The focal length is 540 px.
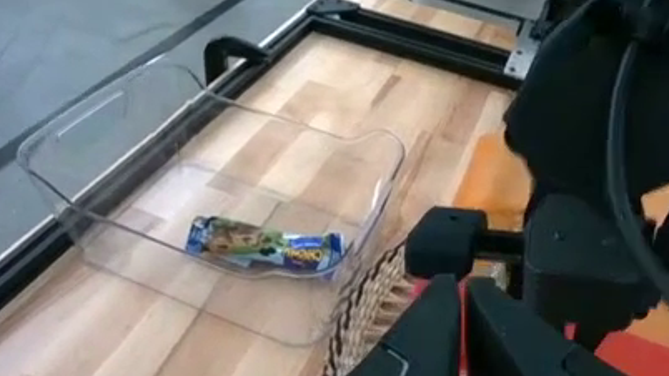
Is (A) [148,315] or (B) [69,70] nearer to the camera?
(A) [148,315]

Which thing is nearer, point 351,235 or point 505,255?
point 505,255

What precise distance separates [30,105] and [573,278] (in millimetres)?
2240

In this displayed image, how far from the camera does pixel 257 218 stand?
52.0 centimetres

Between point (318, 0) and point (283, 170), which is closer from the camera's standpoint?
point (283, 170)

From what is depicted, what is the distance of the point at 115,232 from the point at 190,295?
9.9 cm

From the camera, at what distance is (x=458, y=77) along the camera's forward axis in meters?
0.72

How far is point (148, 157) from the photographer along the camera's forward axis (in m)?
0.56

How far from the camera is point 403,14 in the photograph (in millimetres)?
830

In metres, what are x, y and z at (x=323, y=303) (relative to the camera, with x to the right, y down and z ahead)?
(-0.008, 0.095, 0.448)

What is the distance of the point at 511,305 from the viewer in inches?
3.39

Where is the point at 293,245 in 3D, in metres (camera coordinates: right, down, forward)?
(-0.033, 0.049, 0.464)

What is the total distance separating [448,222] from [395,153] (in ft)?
0.97

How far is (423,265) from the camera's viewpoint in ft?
0.97

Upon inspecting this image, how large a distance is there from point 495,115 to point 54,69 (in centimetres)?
207.3

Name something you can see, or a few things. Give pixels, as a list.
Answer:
- clear bin [208, 183]

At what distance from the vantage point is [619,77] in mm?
171

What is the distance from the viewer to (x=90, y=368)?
1.331ft
